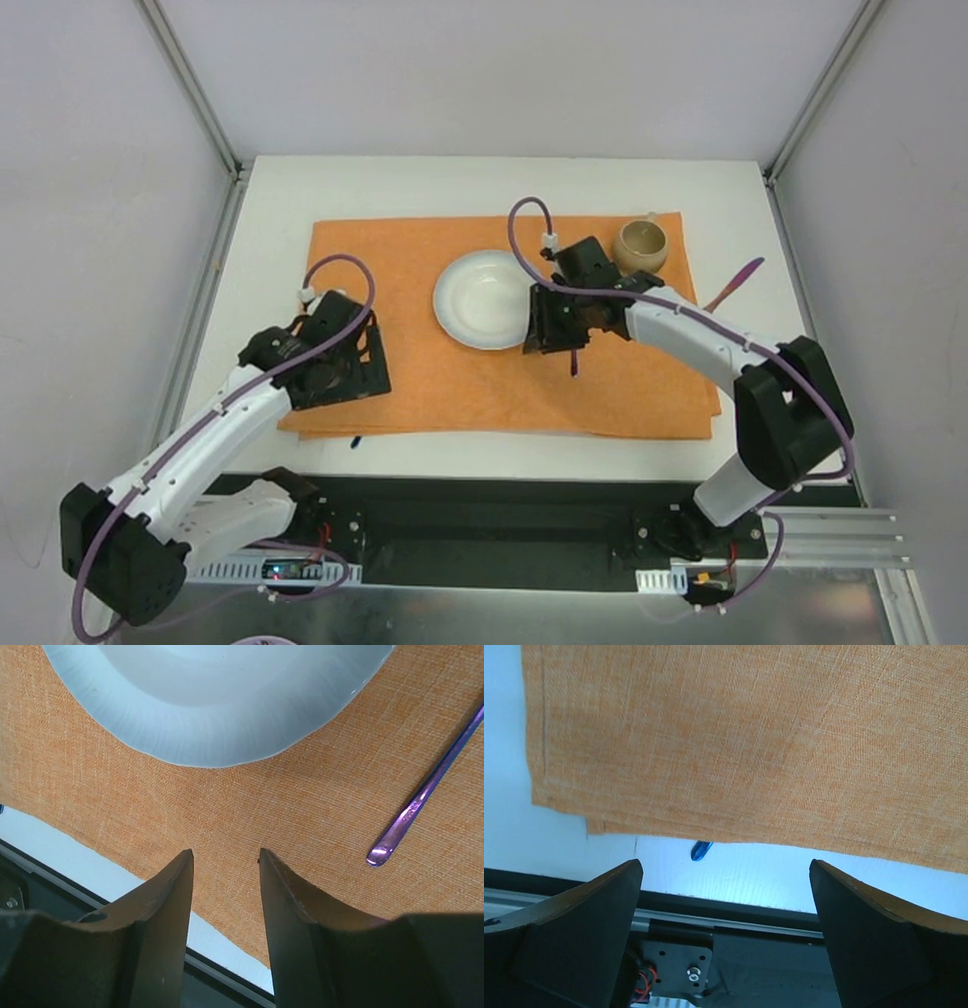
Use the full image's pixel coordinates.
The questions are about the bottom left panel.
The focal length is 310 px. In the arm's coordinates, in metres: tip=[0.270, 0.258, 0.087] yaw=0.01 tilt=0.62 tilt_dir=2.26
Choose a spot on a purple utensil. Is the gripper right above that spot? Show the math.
Purple utensil: at (424, 795)
Spot straight below the gripper: (269, 808)
Offset right in the picture ≈ 0.085 m
Offset up in the picture ≈ 0.021 m
Picture right, in the arm's axes = (cos(yaw), sin(yaw)) = (cos(0.01), sin(0.01)) = (1.000, 0.010)
Picture up, in the arm's axes = (-sin(yaw), cos(yaw)) = (-0.010, 1.000)
Move = offset right * picture right + offset up * picture up = 0.085 * (1.000, 0.010) + 0.021 * (-0.010, 1.000) = (0.085, 0.022) m
Target = tip + move = (0.270, 0.258) + (0.085, 0.022) = (0.355, 0.280) m
Distance to move = sqrt(0.085^2 + 0.022^2) = 0.088 m
Lined up (within 0.02 m)? 0.088 >= 0.02, so no
